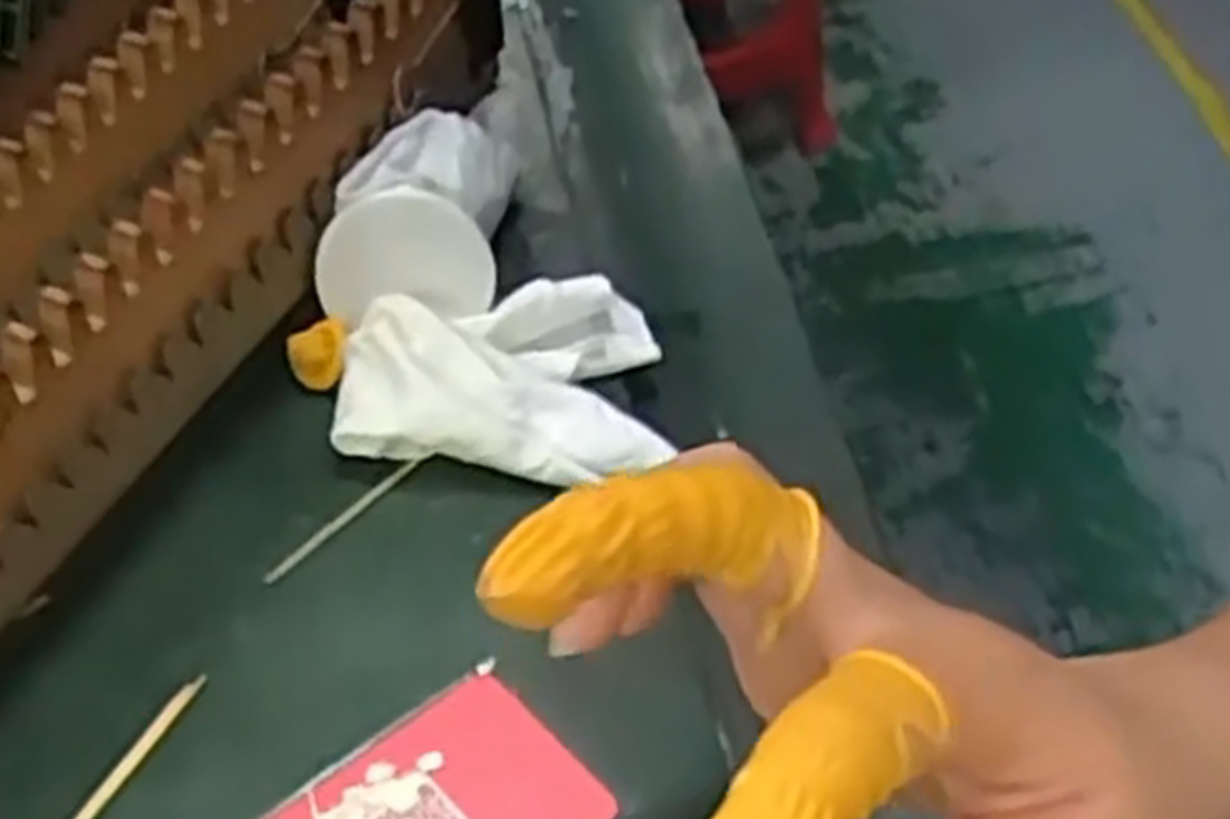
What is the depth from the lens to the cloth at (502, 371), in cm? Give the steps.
Edge pixels: (334, 397), (657, 362)
True size across the line of sight ≈ 9.4 cm
Apparent size = √((657 − 334)² + (397 − 362)²) = 325 px
Focal length ≈ 1520 px
Distance = focal length × true size ÷ apparent size = 1520 × 9.4 ÷ 325 = 44.0 cm
